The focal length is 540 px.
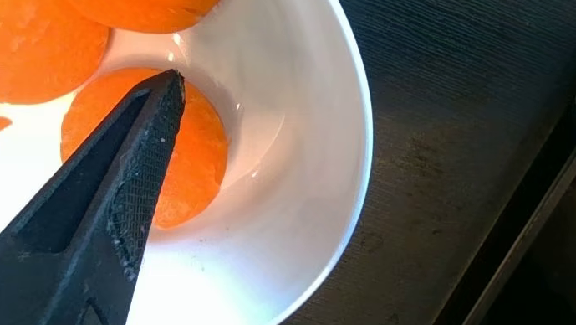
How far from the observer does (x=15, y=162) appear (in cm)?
14.3

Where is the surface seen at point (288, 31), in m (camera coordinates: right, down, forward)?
(0.000, -0.033, 0.132)

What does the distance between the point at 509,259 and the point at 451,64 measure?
0.069 m

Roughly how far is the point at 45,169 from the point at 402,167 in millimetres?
97

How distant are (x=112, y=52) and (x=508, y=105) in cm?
10.9

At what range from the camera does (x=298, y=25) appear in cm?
12.8

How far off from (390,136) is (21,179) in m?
0.098

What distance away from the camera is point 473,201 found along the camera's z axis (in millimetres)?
160

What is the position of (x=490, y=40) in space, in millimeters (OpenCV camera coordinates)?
(54, -32, 137)

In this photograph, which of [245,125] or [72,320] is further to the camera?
[245,125]

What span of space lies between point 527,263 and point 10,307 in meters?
0.153

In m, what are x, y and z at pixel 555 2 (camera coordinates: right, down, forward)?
(0.070, -0.041, 0.130)

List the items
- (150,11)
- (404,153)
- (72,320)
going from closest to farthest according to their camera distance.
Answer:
(72,320) → (150,11) → (404,153)

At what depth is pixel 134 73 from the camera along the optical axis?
0.145 m

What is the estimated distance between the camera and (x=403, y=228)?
16.6cm

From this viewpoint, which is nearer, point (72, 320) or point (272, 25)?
point (72, 320)

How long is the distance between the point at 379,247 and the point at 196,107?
0.072 m

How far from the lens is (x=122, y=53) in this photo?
0.145 m

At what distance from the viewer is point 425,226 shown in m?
0.165

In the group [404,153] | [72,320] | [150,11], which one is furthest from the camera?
[404,153]

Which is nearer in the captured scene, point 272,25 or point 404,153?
point 272,25

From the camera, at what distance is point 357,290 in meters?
0.179

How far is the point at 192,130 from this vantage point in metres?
0.147
